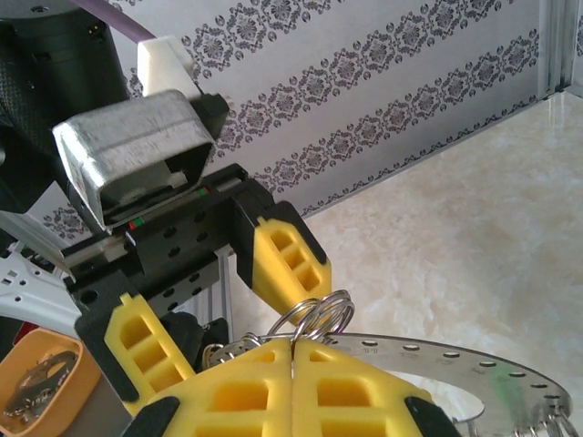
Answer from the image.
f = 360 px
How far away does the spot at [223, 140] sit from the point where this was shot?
65.6 cm.
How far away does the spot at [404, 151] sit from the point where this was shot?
74.2 cm.
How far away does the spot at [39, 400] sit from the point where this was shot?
67.3 cm.
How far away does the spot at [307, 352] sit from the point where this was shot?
8.2 cm.
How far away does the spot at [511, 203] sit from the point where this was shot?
53.4 cm.
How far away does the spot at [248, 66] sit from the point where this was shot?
58.3 cm.
